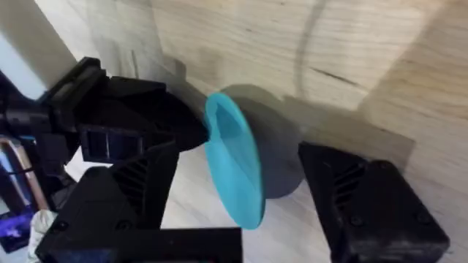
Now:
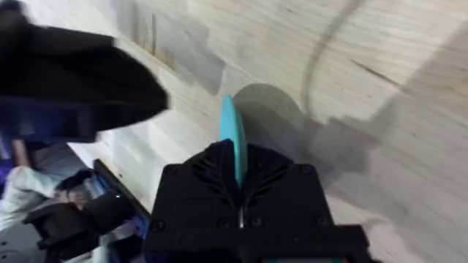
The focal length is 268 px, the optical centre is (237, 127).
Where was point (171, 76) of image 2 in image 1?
hidden
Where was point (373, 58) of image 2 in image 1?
[329, 62]
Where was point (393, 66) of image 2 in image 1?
[349, 67]
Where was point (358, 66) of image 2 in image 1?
[318, 72]
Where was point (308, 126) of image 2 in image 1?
[286, 134]
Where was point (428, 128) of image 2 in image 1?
[394, 122]
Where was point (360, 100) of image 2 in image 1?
[327, 103]
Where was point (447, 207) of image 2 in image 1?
[430, 197]
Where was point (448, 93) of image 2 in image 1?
[403, 85]
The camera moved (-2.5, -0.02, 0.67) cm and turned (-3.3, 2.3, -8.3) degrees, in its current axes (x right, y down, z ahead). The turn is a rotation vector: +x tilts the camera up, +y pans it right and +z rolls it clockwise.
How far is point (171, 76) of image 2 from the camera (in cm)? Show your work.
Same point in image 1: hidden, so can't triangulate
Depth by eye ≈ 29.3 cm
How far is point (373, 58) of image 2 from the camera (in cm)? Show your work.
Same point in image 1: (329, 62)
Lens distortion: small
Corrected for the turn = (329, 62) rotated by (3.3, -2.3, 8.3) degrees = (328, 60)
Shift in x = 328 - 373 = -45 px
Pixels from centre = 328 - 237 = 91 px
Depth = (focal length × move right - pixels from centre × move ahead) / shift = (268 × (-2.5) - 91 × 0.67) / (-45) = (-670 - 60.97) / (-45) = -730.97 / (-45) = 16.2 cm
